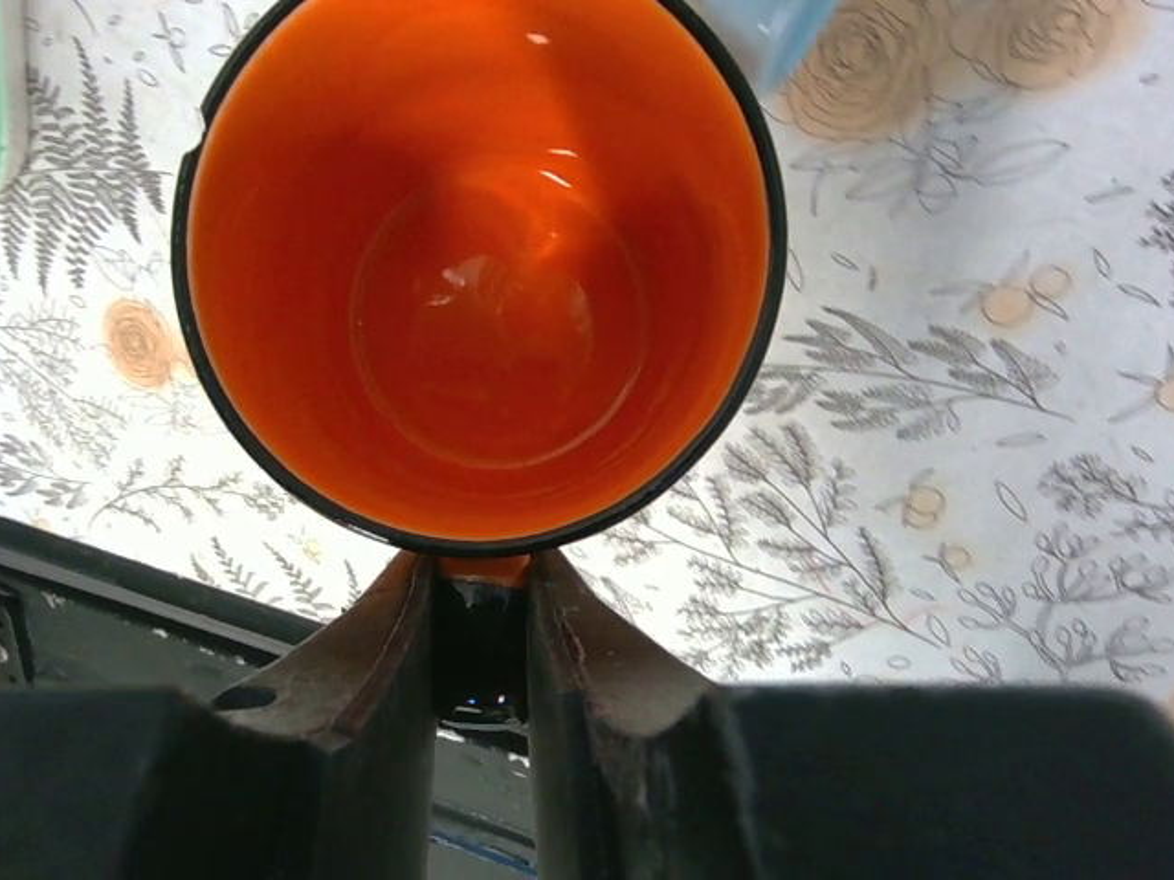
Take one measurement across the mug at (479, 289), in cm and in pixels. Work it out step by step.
Physical span ≈ 8.5 cm
Edges: (177, 289), (780, 289)
Apparent span = 780 - 177 = 603 px
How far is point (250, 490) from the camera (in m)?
0.346
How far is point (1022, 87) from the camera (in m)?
0.195
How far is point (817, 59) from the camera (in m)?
0.210
